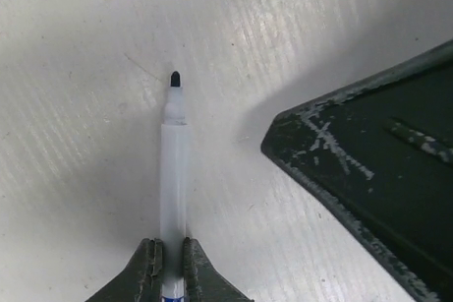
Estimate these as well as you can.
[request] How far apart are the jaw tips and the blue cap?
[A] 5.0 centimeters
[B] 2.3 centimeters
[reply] B
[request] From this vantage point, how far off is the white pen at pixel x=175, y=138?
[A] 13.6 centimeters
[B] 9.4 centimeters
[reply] A
